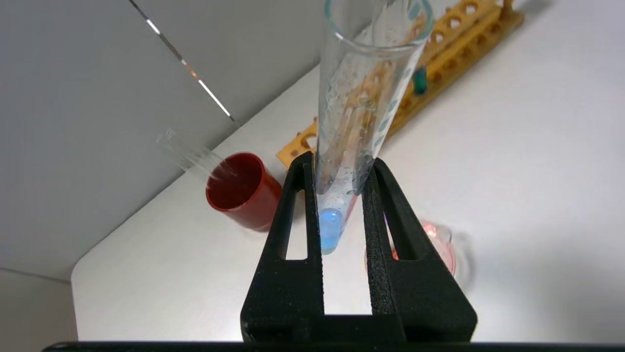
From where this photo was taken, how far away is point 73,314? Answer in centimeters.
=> Somewhere near 62.2 cm.
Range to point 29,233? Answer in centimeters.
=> About 47.5 cm from the camera.
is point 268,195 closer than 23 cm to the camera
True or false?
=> False.
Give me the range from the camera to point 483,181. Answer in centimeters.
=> It's about 37.1 cm away.
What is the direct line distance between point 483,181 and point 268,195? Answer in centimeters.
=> They're about 25.8 cm apart.
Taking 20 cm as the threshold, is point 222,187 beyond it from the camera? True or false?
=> True.
